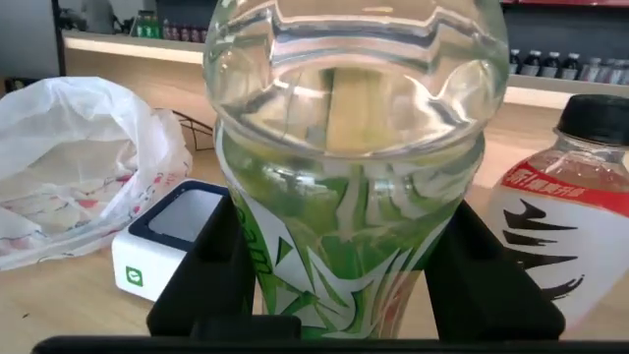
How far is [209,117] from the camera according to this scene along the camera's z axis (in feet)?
2.27

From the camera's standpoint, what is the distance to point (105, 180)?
0.48 metres

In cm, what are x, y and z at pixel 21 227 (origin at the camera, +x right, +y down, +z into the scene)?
(-34.0, 6.2, 37.1)

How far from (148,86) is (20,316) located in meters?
0.56

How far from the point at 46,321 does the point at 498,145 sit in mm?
577

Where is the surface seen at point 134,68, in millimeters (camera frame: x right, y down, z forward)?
(-395, -236, 707)

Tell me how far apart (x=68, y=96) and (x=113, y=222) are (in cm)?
26.2

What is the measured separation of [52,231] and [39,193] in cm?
11.6

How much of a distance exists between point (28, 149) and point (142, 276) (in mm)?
368

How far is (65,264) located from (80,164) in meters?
0.24

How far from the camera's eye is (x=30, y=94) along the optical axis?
1.540 feet

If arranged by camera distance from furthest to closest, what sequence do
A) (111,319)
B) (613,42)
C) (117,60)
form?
(613,42)
(117,60)
(111,319)

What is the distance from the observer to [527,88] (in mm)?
384

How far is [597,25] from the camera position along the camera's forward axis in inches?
51.36

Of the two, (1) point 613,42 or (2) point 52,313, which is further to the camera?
(1) point 613,42

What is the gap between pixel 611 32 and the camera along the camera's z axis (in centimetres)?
129.7

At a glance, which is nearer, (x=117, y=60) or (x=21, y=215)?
(x=21, y=215)

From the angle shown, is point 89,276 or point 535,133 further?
point 535,133

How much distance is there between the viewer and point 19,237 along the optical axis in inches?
14.06

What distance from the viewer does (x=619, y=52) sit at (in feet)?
4.31

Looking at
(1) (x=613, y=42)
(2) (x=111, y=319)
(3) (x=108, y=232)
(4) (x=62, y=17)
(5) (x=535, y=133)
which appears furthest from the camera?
(1) (x=613, y=42)

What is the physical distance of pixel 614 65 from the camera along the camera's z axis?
122.2 centimetres

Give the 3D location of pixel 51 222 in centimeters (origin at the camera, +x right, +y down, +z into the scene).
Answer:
(-31.6, 5.8, 38.6)
